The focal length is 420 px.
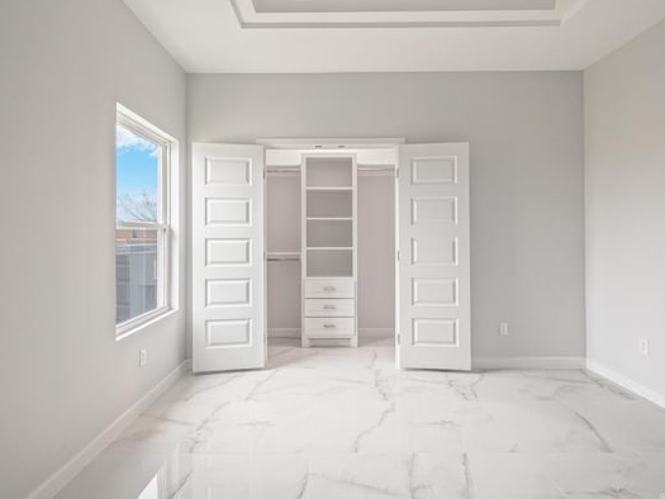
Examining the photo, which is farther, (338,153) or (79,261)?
(338,153)

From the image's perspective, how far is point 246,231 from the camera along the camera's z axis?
3950 millimetres

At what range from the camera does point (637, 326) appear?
3.42 m

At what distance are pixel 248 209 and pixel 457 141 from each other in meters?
2.10

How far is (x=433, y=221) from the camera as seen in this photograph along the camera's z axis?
3.96 metres

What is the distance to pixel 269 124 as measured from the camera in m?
4.06

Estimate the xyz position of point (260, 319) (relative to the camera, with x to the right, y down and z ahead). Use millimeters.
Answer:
(-688, 667, 4017)

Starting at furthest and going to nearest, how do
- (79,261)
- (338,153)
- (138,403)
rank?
(338,153) → (138,403) → (79,261)

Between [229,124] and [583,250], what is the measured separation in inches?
142

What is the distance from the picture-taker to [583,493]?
209 cm

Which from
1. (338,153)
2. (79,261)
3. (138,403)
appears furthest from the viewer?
(338,153)

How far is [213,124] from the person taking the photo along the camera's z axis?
405 cm

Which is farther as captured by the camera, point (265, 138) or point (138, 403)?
point (265, 138)

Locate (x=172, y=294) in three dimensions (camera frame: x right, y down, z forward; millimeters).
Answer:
(-1446, 406, 3808)

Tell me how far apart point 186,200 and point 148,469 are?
241cm

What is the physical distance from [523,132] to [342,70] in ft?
5.99

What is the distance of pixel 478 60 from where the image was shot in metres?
3.78

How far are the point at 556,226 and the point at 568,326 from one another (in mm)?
963

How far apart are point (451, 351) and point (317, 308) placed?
1693 millimetres

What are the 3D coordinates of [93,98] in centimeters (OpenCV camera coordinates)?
(-139, -88, 241)

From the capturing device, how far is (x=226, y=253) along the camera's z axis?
3931mm

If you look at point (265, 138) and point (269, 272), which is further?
point (269, 272)

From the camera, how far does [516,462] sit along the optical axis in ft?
7.71
